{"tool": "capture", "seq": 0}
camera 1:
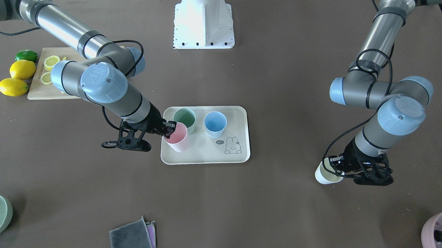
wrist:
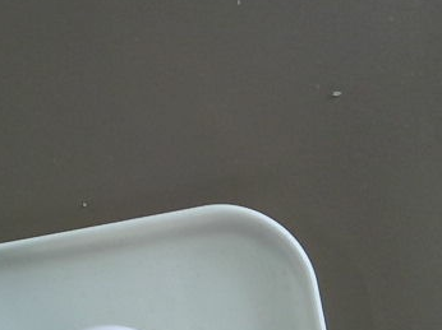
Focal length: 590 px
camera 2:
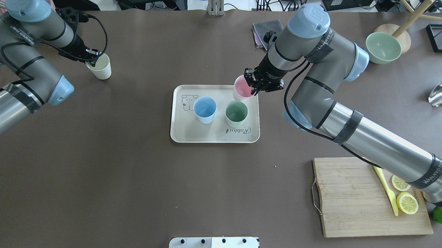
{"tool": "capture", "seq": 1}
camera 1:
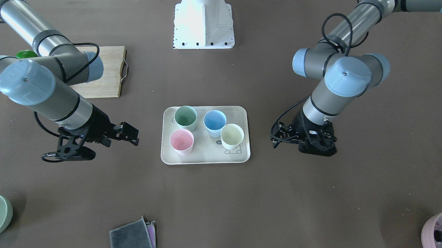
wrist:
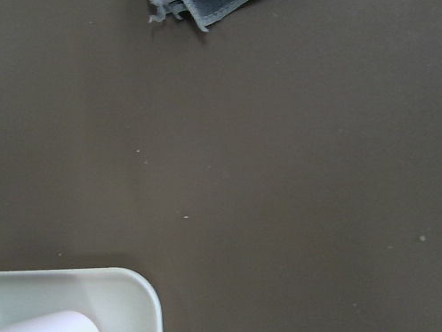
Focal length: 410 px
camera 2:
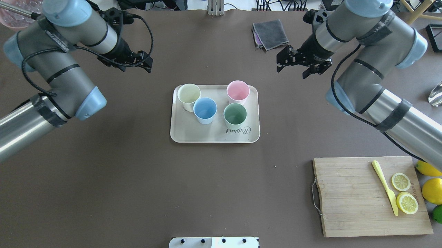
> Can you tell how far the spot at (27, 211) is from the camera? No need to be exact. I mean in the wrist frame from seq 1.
32 centimeters.
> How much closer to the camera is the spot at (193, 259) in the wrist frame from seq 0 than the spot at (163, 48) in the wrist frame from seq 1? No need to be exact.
7 centimeters.
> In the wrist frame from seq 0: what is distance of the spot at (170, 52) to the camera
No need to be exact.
23 centimeters.
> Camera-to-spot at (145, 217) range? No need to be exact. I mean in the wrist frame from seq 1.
30 centimeters.
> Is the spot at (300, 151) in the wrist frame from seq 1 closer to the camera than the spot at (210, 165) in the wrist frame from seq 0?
No.
